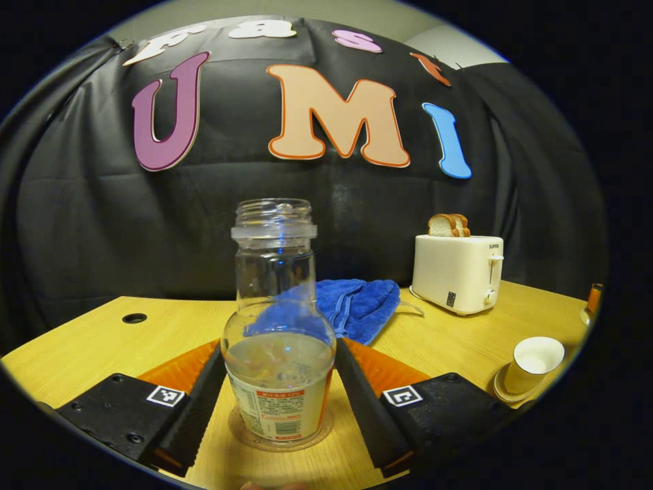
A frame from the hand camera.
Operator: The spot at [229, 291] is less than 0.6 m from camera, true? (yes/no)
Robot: yes
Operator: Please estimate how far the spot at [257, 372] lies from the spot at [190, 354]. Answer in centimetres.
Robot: 5.4 cm
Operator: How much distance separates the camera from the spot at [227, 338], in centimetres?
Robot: 9.3 cm
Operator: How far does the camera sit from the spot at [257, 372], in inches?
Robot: 3.3 in
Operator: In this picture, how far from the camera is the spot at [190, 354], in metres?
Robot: 0.098 m
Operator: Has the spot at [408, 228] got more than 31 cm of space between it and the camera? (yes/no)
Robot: yes
